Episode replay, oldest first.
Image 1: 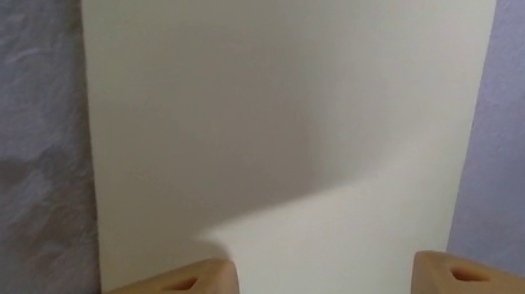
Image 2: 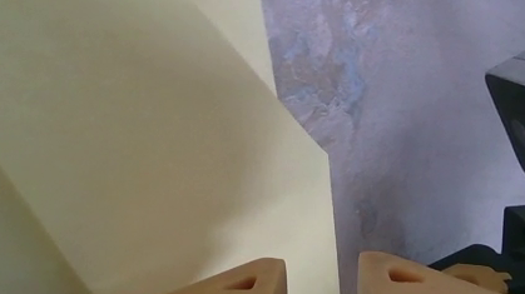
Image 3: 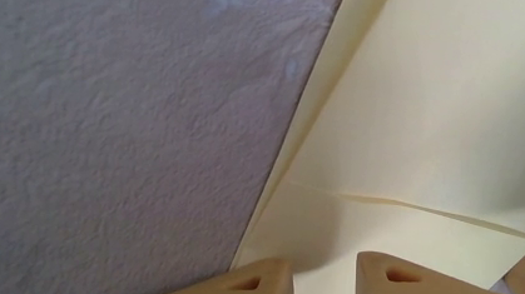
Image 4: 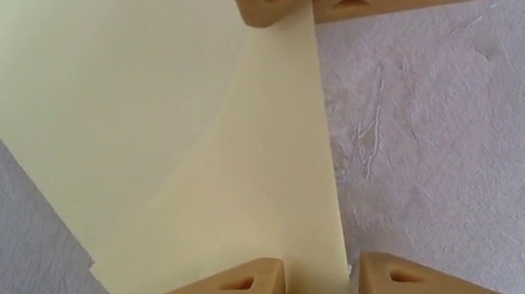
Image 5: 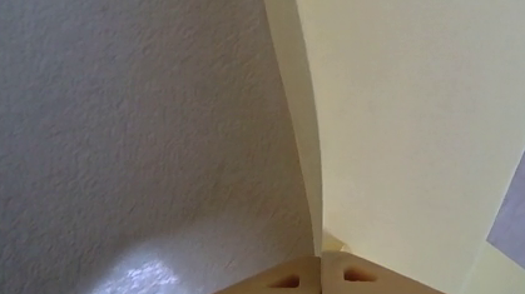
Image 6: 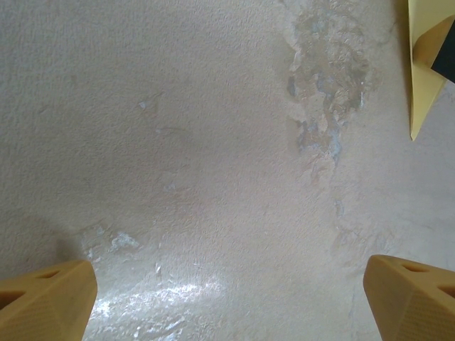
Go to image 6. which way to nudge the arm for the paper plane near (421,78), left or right right
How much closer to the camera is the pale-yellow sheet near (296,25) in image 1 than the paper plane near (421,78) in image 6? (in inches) 5.5 inches
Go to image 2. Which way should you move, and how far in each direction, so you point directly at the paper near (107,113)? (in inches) left by 1.4 inches, up by 1.3 inches
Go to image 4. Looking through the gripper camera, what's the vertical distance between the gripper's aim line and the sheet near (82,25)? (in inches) up by 1.0 inches
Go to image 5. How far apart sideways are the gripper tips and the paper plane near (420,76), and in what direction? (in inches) right by 1.3 inches
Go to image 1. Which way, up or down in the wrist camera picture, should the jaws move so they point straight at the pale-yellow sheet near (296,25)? up
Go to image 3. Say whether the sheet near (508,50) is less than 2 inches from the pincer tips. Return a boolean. false
